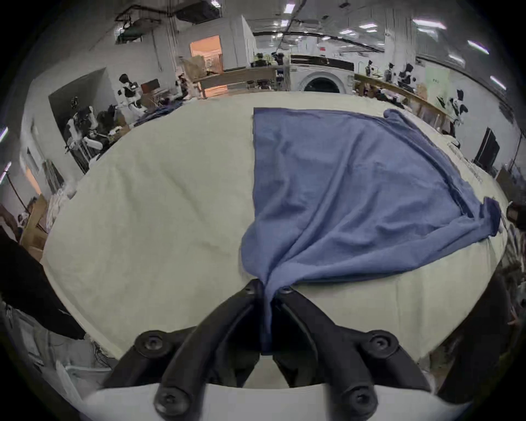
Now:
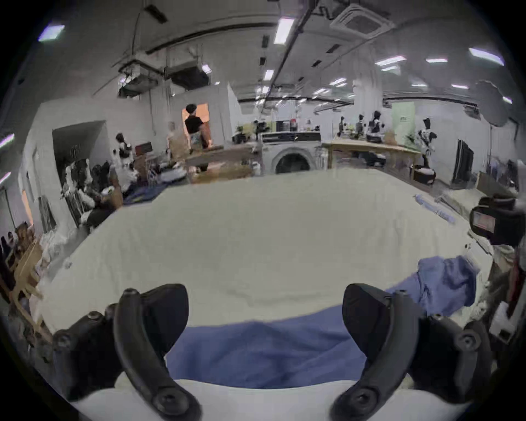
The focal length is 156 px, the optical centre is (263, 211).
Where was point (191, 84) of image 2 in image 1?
[200, 17]
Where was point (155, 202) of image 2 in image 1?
[172, 113]
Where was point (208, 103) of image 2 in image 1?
[220, 35]
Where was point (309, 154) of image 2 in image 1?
[340, 82]
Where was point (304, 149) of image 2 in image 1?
[335, 75]
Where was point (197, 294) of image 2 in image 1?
[251, 166]
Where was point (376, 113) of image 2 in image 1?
[408, 65]
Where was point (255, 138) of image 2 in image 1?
[278, 64]
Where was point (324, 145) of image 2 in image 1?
[357, 77]
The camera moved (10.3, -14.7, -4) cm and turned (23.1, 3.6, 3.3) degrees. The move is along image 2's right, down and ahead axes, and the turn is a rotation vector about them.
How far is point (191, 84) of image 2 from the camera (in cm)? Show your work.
Match in image 1: (200, 17)
Lens distortion: too large to triangulate
Depth by eye ≈ 398.0 cm
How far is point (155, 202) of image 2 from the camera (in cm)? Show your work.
Match in image 1: (172, 113)
Lens distortion: too large to triangulate
Depth by eye ≈ 77.3 cm
